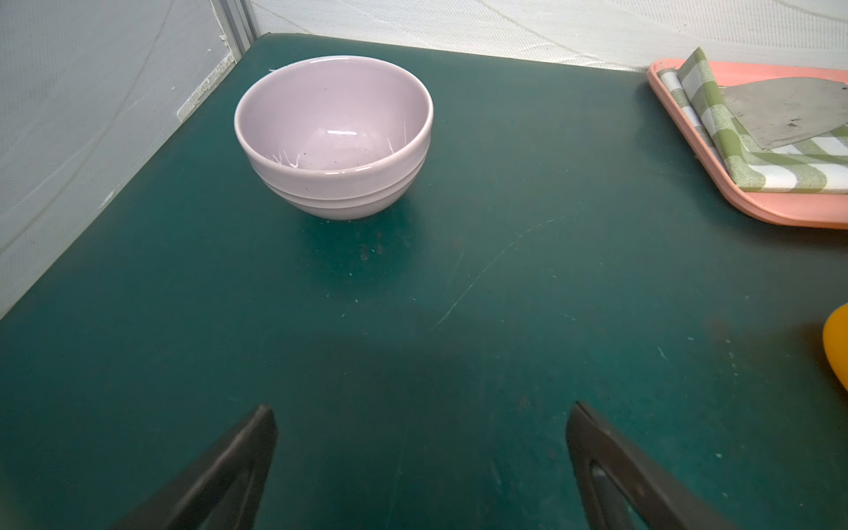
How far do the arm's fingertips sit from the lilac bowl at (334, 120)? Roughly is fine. 21 cm
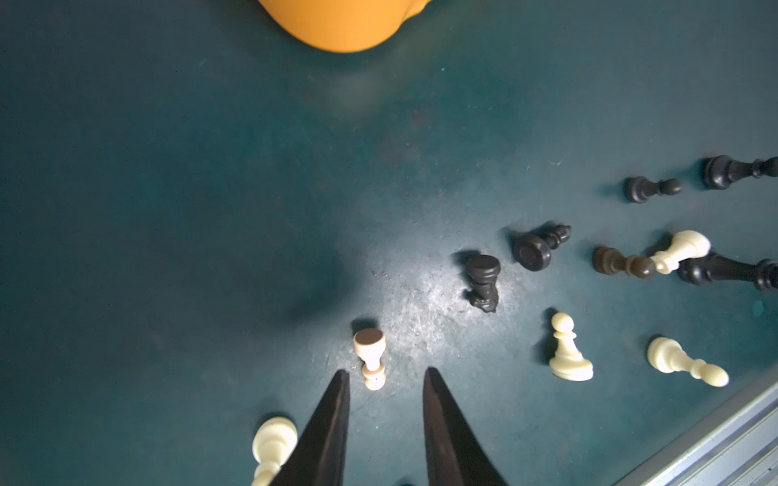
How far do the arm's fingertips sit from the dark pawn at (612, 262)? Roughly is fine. 15 cm
